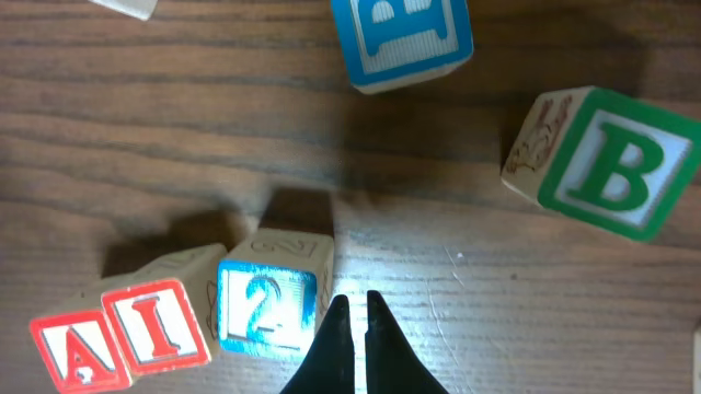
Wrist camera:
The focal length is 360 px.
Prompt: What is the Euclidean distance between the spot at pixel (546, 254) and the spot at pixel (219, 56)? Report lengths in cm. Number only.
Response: 12.9

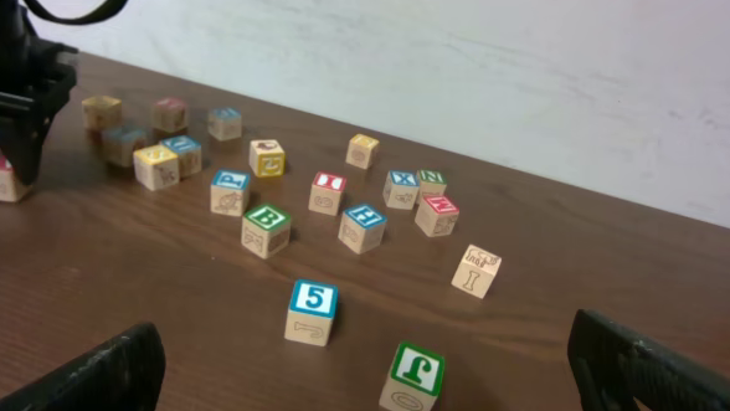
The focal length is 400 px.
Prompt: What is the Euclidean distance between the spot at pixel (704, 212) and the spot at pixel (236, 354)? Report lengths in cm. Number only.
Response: 64.9

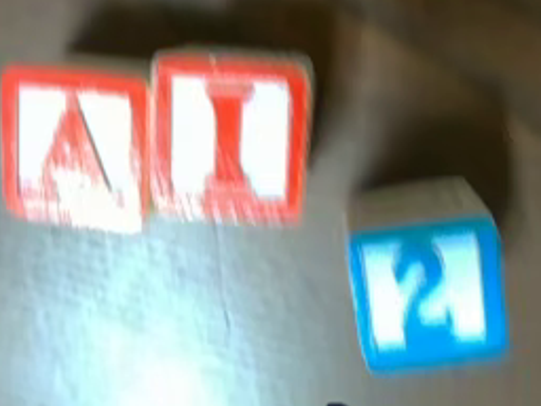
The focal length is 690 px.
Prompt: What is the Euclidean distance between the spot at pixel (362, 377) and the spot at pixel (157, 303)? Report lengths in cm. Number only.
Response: 5.7

